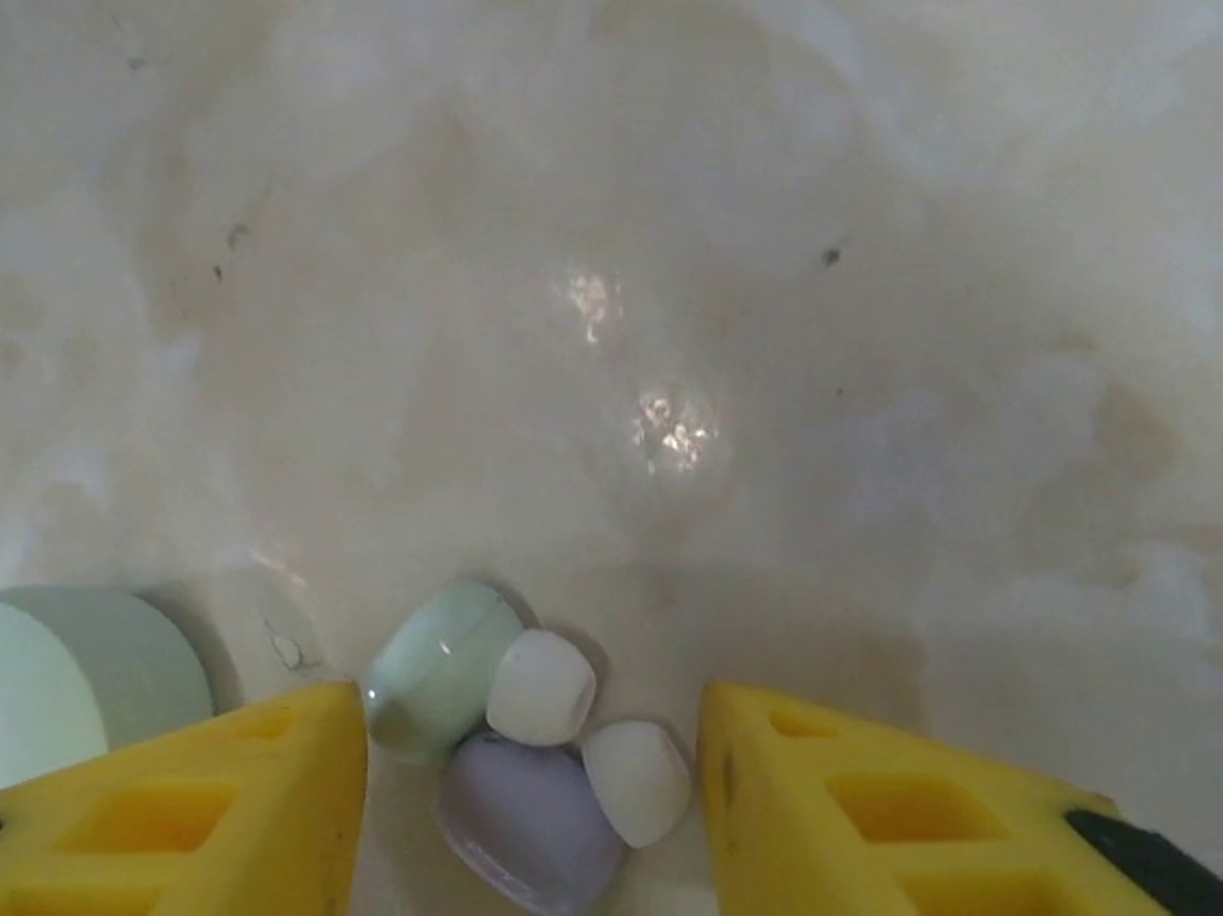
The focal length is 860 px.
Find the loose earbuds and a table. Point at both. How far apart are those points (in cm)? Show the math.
Loose earbuds: pixel (532, 830), depth ~ 9.3 cm
Table: pixel (527, 199), depth ~ 11.0 cm
Offset across the image ~ 7.3 cm
Depth offset = 11.0 - 9.3 = 1.7 cm
Straight-line distance = sqrt(offset across the image**2 + depth offset**2) = sqrt(7.3**2 + 1.7**2) = 7.5 cm
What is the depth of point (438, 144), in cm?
11.5
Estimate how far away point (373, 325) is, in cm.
11.4
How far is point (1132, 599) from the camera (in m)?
0.088
